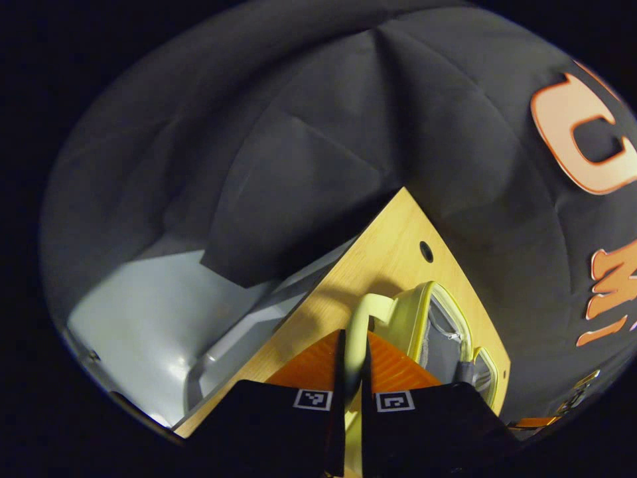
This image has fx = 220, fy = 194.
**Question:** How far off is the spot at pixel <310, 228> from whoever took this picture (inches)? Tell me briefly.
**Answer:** Looks like 28.9 inches.

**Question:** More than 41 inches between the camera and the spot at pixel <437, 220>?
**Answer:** no

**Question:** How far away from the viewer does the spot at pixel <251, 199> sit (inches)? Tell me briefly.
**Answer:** That's 25.2 inches.

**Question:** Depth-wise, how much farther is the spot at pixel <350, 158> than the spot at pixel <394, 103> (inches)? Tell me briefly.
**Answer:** by 5.8 inches

